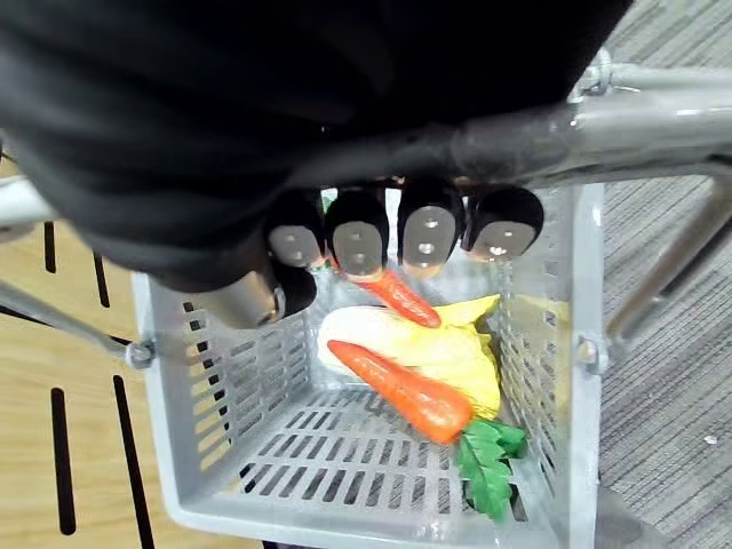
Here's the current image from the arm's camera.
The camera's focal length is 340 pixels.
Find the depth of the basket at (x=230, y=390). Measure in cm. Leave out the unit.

27.6

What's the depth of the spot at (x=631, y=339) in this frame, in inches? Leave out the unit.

5.1

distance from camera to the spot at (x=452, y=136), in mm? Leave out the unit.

68

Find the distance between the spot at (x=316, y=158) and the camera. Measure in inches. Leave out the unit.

2.9

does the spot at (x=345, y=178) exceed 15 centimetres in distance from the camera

nope

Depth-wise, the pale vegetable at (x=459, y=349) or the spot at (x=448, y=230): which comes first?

spot at (x=448, y=230)

